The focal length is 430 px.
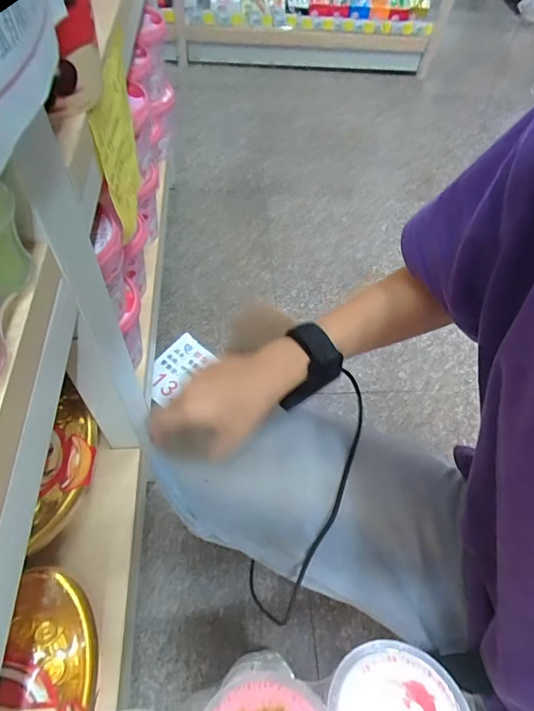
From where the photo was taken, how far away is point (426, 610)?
0.401 metres

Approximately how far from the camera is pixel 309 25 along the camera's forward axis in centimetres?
173.2

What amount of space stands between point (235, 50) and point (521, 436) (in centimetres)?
210.9

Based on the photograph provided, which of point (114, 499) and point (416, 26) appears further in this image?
point (416, 26)

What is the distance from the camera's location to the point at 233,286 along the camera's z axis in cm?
102.7

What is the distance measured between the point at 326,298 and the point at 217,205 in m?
0.454

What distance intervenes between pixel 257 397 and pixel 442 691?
0.753ft

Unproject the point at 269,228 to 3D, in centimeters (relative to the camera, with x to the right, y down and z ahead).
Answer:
(0.7, -34.1, 114.9)

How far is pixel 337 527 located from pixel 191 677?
1.223 ft

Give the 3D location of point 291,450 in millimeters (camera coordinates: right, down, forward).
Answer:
(25, 99, 445)

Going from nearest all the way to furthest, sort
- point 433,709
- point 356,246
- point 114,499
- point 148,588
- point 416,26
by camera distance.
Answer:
point 433,709, point 114,499, point 148,588, point 356,246, point 416,26

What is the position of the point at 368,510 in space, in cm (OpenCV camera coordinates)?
(9.8, 15.0, 41.3)

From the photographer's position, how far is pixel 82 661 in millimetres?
388

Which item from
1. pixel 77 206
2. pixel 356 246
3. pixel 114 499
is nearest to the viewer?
pixel 77 206

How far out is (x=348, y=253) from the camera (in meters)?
1.098

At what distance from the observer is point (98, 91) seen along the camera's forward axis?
39.7 centimetres

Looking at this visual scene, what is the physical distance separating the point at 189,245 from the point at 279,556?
0.844 meters

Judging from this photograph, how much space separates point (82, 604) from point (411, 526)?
31.8 cm

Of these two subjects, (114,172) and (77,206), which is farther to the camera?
(114,172)

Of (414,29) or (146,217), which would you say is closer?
(146,217)

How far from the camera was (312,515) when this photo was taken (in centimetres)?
42.4

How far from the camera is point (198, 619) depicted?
2.032ft

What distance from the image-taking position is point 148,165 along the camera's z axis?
0.723m
